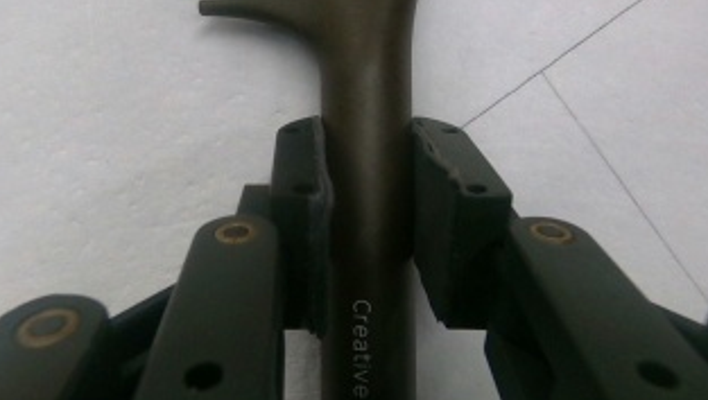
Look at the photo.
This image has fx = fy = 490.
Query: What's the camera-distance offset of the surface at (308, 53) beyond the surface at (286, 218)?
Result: 3.2 centimetres
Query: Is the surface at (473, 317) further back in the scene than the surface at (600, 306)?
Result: Yes
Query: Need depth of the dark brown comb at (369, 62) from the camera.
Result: 9.1 centimetres
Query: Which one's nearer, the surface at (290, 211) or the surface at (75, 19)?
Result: The surface at (290, 211)
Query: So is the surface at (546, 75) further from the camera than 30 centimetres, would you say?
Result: No
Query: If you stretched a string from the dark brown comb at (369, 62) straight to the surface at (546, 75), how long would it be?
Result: 4.7 centimetres
